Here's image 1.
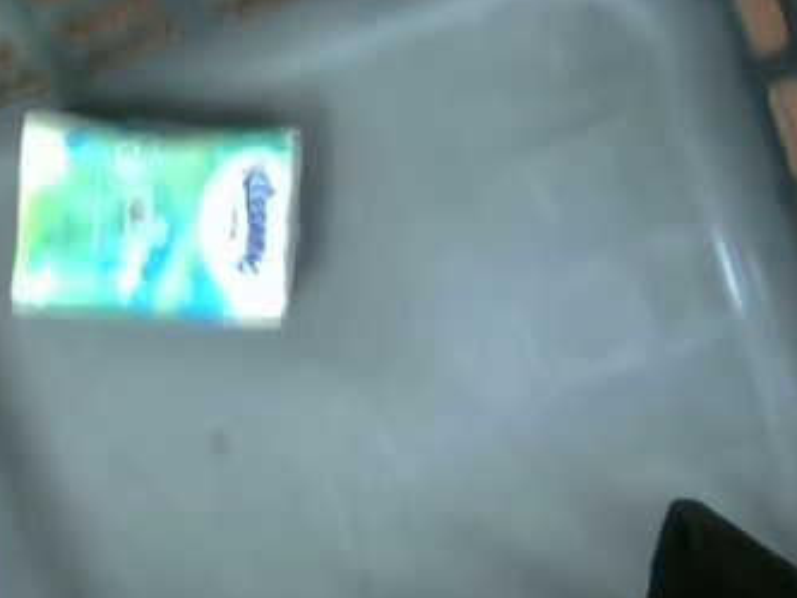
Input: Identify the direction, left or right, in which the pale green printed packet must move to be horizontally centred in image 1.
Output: right
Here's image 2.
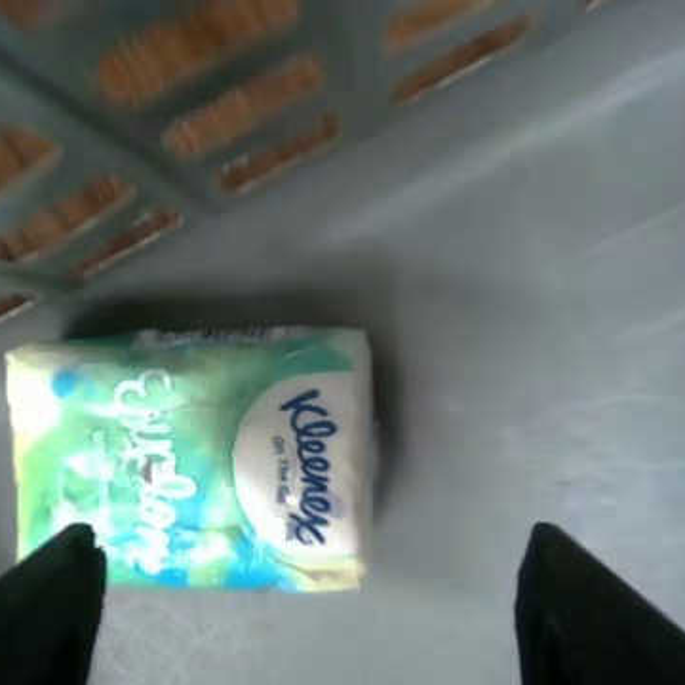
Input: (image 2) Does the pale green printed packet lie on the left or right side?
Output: left
